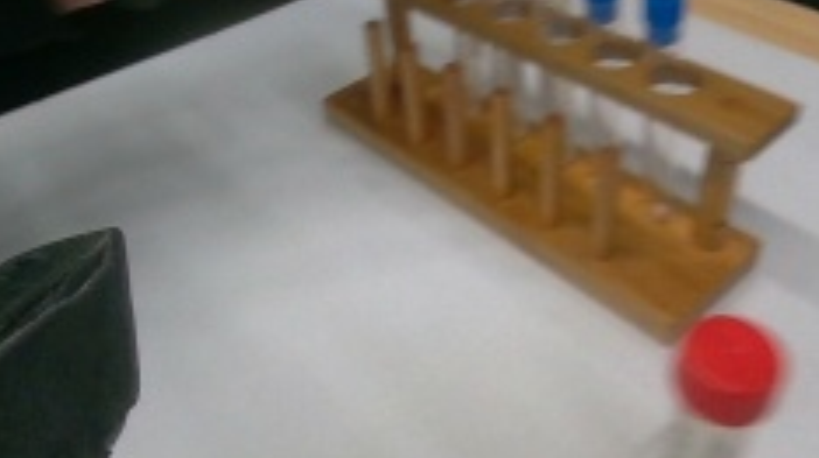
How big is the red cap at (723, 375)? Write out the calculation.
Actual span ≈ 2.2 cm
Endpoints: (703, 417), (750, 323)
Apparent span = √((750 - 703)² + (417 - 323)²) = 105 px
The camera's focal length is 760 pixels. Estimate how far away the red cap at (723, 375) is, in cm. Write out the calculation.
Depth = focal length · actual span / apparent span = 760 · 2.2 / 105 = 15.9 cm
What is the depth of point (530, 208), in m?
0.358
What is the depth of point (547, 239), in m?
0.342
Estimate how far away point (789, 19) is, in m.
0.543
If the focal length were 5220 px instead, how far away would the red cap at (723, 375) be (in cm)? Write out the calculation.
Depth = focal length · actual span / apparent span = 5220 · 2.2 / 105 = 109.4 cm
